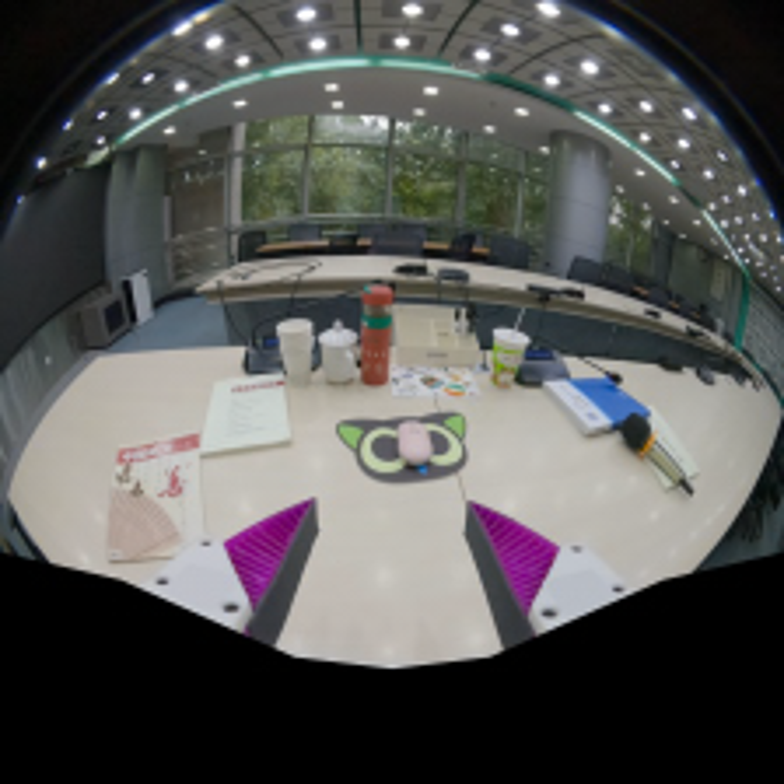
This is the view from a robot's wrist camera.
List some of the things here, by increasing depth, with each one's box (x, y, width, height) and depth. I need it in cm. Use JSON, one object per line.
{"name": "pink computer mouse", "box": [399, 420, 35, 46], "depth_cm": 51.1}
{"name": "cat-shaped mouse pad", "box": [336, 413, 133, 70], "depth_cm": 54.5}
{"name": "white paper booklet", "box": [200, 374, 90, 81], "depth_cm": 58.2}
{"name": "white lidded mug", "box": [276, 318, 39, 67], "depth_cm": 62.0}
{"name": "red bottle", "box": [360, 284, 32, 101], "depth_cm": 64.0}
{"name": "white lidded mug", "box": [318, 322, 39, 63], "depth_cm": 64.1}
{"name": "white paper cup", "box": [490, 329, 38, 59], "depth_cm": 65.3}
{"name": "sticker sheet", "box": [392, 364, 88, 35], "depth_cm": 73.7}
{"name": "beige box", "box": [392, 304, 91, 64], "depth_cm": 81.8}

